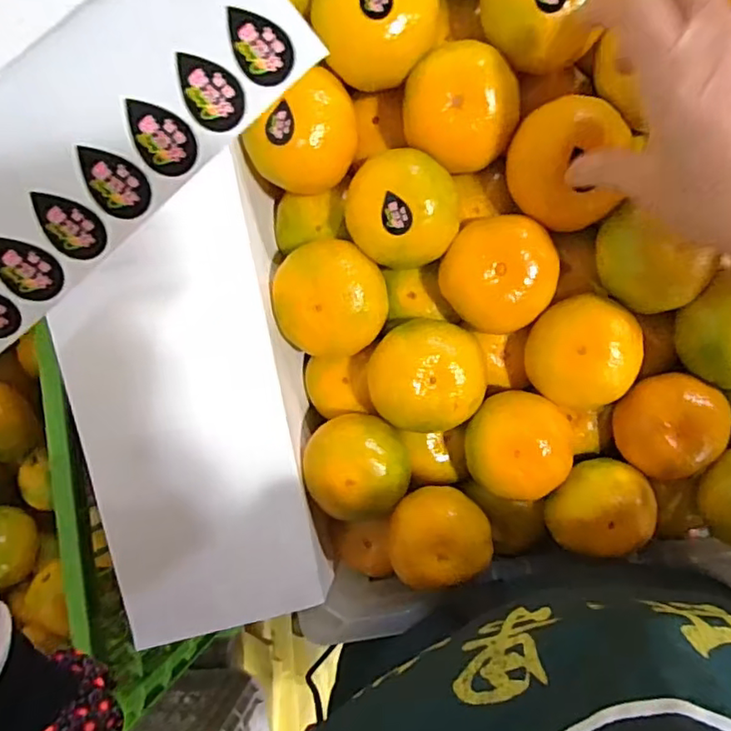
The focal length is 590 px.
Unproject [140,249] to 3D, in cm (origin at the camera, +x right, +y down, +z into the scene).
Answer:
(-12.2, -6.1, 34.0)

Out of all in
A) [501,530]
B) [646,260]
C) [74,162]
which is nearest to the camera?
[74,162]

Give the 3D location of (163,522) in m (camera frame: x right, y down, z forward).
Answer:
(-0.120, 0.096, 0.355)

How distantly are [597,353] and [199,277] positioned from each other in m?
0.231

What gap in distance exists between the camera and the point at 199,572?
0.359m

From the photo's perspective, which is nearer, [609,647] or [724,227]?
[609,647]

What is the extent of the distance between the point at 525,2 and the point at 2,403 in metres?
0.476

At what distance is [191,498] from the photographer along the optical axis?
0.355 metres

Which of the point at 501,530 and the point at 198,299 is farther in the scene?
the point at 501,530

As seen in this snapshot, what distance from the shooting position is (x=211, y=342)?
0.350m

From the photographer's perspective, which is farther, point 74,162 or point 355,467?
point 355,467

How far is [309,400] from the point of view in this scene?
416 millimetres

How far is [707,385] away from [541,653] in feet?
0.701

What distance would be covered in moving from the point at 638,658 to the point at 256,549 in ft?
0.792

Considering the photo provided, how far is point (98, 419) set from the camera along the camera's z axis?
13.60 inches

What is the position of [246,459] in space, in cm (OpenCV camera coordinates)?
(-7.0, 5.9, 35.7)

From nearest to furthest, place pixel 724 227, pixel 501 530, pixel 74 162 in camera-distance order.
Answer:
1. pixel 74 162
2. pixel 724 227
3. pixel 501 530

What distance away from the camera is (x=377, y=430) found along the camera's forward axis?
14.27 inches

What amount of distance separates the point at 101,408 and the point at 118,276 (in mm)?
74

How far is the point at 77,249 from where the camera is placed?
0.649 feet

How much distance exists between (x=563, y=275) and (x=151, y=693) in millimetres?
453

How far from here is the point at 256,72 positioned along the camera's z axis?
189 millimetres

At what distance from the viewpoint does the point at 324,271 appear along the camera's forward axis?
354 mm
